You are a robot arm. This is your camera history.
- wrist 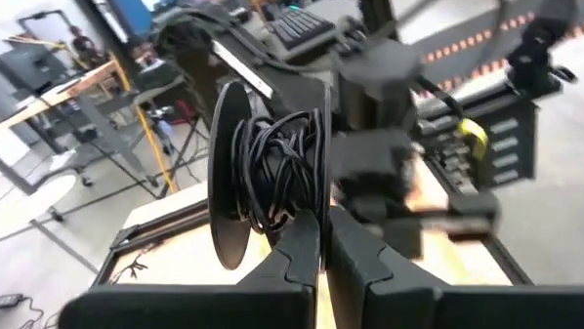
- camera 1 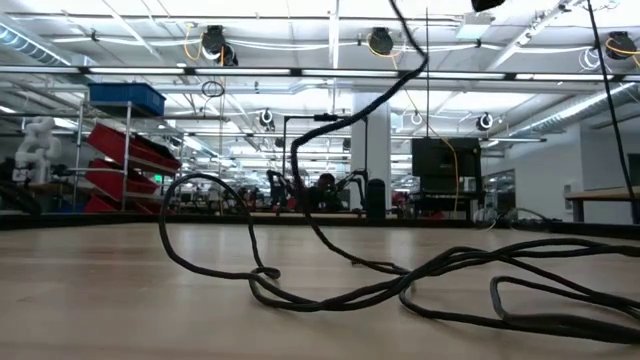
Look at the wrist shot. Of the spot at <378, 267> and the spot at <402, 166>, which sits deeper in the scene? the spot at <402, 166>
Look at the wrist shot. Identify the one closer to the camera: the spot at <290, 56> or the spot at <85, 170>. the spot at <290, 56>
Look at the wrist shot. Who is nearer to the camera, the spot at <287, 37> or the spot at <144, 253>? the spot at <144, 253>
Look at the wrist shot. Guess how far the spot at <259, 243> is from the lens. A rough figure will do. around 61 cm
